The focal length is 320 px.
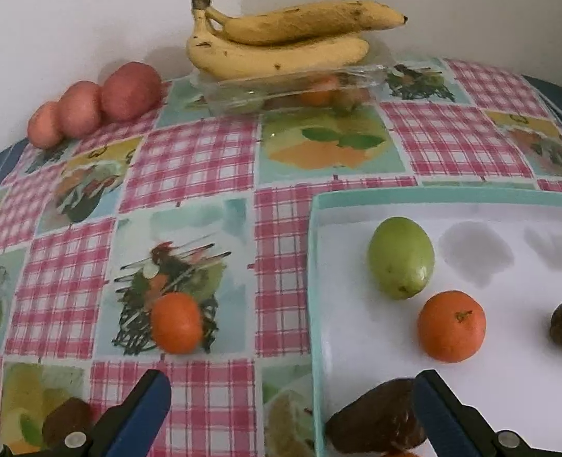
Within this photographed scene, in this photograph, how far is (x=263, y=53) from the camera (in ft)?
0.824

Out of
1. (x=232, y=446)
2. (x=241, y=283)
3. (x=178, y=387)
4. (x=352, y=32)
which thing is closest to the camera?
(x=232, y=446)

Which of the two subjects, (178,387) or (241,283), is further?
(241,283)

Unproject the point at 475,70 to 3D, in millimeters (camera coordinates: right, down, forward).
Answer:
(256, -230, 338)

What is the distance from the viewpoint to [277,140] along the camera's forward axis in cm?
27.1

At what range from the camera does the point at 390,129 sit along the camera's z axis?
0.872ft

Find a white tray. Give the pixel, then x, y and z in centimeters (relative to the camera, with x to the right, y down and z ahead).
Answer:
[546, 412], at (16.2, 10.1, 11.8)

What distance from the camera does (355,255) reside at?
196mm

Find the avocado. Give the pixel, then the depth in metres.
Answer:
(66, 420), 0.137 metres

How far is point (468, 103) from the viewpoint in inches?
11.76

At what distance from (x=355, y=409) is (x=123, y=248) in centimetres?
20.3

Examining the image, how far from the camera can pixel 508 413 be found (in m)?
0.125

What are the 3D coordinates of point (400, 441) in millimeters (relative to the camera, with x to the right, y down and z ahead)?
(54, 92, 111)

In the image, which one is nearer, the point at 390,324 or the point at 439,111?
the point at 390,324

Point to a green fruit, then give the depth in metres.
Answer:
(400, 257), 0.156 metres

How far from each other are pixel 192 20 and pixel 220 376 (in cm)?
41.0

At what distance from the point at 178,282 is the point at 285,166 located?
119 millimetres

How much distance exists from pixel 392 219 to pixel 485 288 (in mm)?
78

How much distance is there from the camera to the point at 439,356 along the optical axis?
137 millimetres

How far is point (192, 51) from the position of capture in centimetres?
25.2

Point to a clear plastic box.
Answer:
(291, 89)
